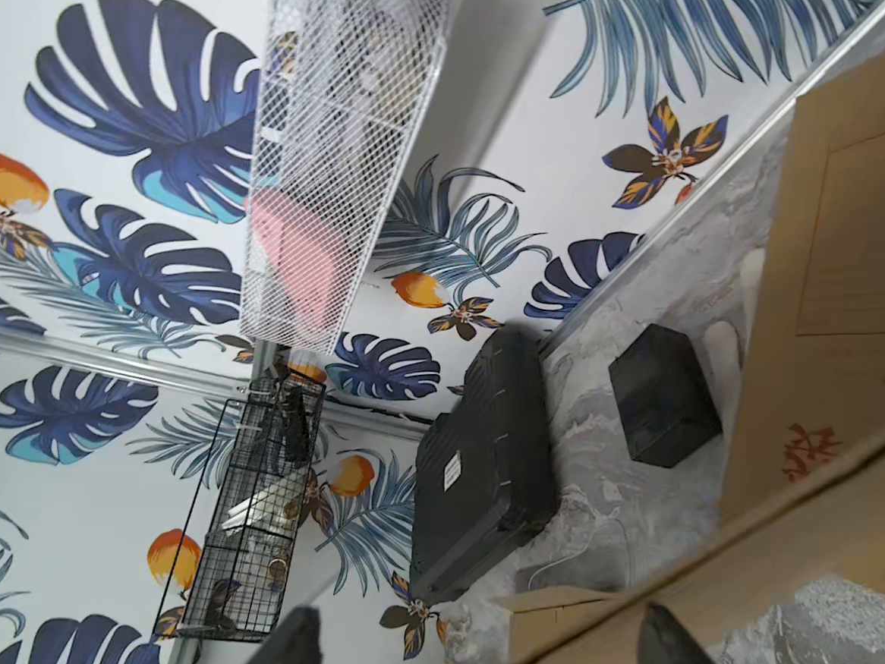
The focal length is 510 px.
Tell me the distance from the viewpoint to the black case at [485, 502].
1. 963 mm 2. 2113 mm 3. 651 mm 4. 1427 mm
3. 651 mm
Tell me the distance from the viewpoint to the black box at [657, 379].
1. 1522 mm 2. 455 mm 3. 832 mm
2. 455 mm
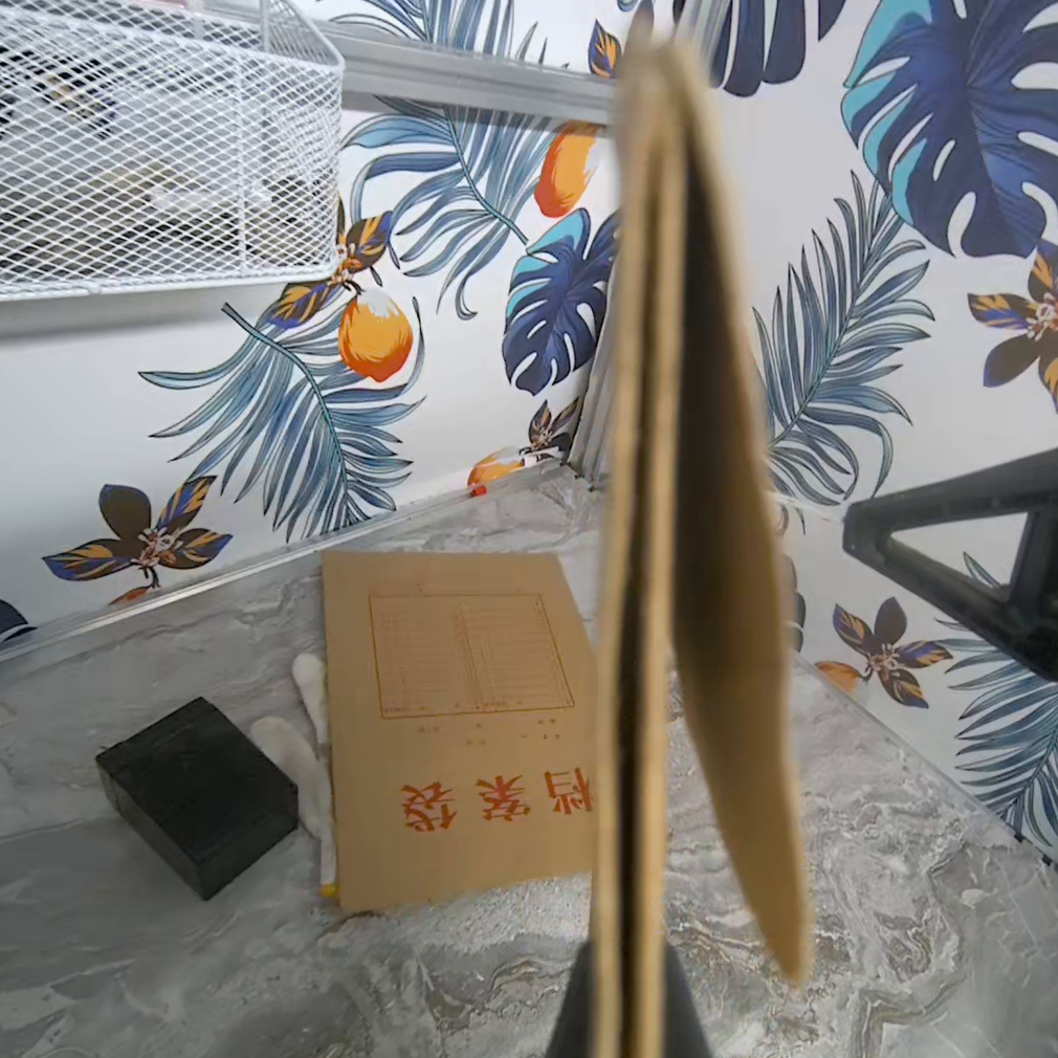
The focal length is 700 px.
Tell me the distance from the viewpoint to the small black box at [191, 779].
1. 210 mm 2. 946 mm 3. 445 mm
3. 445 mm
